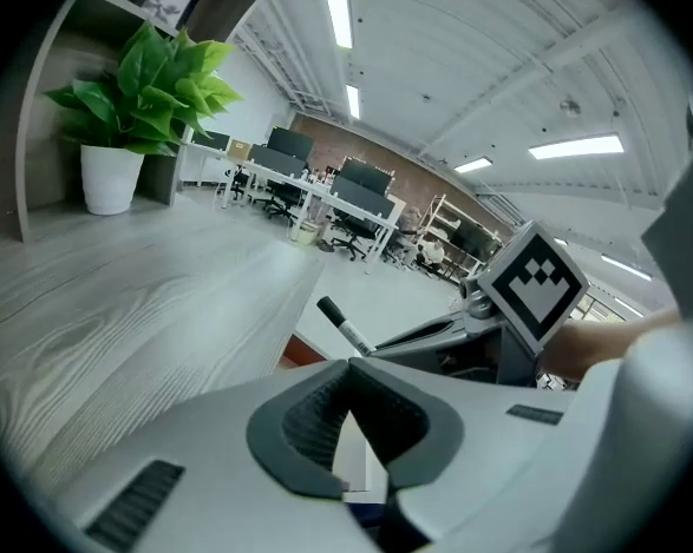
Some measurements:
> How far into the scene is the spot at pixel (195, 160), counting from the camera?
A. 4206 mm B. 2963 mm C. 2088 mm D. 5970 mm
C.
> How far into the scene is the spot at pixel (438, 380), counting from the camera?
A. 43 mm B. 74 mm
B.
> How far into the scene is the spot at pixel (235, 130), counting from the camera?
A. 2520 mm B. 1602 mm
A.
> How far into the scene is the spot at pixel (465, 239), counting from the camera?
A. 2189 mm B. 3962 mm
B.
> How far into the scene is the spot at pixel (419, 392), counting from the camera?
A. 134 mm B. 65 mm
B.
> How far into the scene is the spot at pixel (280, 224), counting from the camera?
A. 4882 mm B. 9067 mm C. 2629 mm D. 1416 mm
C.
